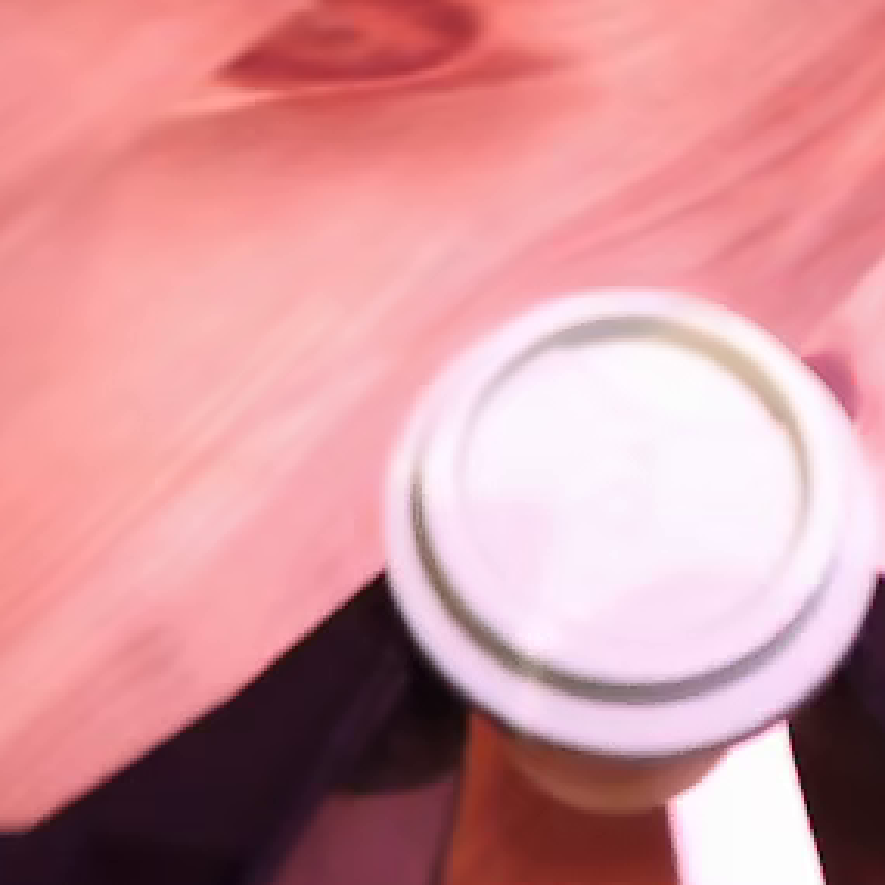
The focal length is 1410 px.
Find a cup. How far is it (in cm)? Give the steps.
Position in the image: (631, 513)
Opposite edges: (488, 338), (775, 720)
Size in the image = √((775 − 488)² + (720 − 338)²) = 478 px
Actual size ≈ 3.4 cm
Distance from the camera = focal length × actual size / size in the image = 1410 × 3.4 / 478 = 10.0 cm
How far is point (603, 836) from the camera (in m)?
0.166
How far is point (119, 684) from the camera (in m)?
0.171
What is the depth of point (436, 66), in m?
0.216
